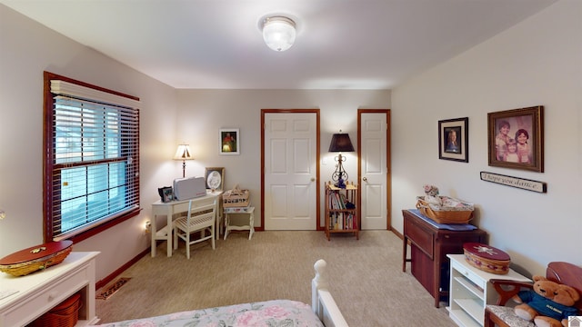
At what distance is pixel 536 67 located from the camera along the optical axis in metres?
1.65

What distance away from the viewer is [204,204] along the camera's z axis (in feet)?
10.1

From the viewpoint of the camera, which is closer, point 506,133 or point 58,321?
point 58,321

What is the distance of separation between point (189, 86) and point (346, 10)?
2909 mm

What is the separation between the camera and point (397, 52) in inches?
91.2

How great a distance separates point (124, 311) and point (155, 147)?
2008 millimetres

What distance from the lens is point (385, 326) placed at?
1.83 metres

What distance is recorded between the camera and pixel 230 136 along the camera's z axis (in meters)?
3.81

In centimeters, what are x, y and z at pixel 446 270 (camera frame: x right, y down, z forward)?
(143, 98, 208)

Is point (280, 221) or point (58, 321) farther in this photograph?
point (280, 221)

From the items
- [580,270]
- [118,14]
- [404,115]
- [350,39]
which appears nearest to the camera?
[580,270]

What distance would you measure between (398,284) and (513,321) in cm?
108

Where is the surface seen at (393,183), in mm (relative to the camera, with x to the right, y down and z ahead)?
(1721, 329, 3822)

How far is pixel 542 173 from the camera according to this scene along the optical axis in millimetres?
1616

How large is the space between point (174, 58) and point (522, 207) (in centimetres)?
347

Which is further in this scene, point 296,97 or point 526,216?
point 296,97

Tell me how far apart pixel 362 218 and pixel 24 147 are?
4030 millimetres

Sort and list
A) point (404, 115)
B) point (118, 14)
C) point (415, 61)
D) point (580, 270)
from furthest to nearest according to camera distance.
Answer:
1. point (404, 115)
2. point (415, 61)
3. point (118, 14)
4. point (580, 270)

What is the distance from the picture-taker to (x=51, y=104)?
6.01ft

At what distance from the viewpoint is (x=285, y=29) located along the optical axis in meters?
1.65

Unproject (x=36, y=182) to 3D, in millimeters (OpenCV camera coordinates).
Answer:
(-1960, 144, 1752)

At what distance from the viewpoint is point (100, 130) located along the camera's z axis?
2354 millimetres

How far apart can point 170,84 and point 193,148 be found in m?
1.04
